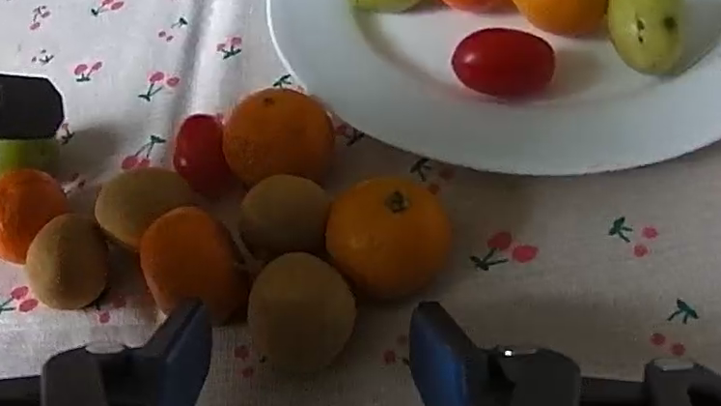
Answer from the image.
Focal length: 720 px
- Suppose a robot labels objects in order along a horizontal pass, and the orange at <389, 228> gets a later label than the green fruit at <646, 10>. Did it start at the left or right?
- Right
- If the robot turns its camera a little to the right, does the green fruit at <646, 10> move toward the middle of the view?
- Yes
